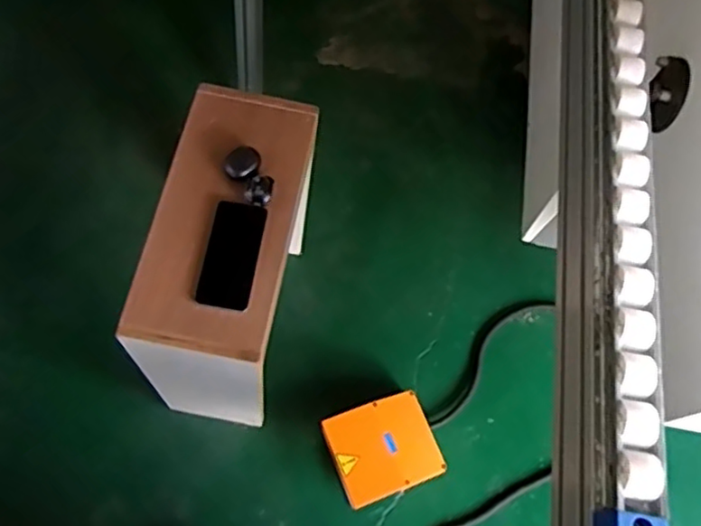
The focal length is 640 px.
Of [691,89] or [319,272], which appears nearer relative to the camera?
[691,89]

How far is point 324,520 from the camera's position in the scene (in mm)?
1227

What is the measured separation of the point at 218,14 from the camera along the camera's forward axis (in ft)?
5.167

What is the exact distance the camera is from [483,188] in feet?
5.240

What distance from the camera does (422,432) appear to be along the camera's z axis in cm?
124.7

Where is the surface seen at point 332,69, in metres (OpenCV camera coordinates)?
(-0.047, -0.517, 1.697)

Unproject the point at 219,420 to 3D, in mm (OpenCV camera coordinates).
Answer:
(-269, 322, 1291)

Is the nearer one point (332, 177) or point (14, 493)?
point (14, 493)

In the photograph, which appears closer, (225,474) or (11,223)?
(225,474)

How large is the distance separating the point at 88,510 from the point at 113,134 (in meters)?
0.894

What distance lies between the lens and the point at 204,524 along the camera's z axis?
4.039 feet

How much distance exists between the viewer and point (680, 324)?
797 millimetres

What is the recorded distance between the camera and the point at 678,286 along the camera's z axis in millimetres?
823

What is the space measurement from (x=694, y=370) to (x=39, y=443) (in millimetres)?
1142

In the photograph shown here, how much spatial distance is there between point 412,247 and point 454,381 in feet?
1.098

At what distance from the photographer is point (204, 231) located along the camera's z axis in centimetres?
89.4

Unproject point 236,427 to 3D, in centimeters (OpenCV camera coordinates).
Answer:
(-23.4, 33.7, 129.3)

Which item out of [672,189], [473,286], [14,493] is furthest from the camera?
[473,286]

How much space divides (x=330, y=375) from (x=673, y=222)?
73.4 cm

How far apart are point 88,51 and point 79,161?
0.895 ft

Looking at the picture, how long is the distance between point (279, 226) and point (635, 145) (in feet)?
1.583

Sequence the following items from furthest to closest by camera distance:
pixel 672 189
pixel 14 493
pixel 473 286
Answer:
pixel 473 286, pixel 14 493, pixel 672 189

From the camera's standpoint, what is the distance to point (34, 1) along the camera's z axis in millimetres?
1455
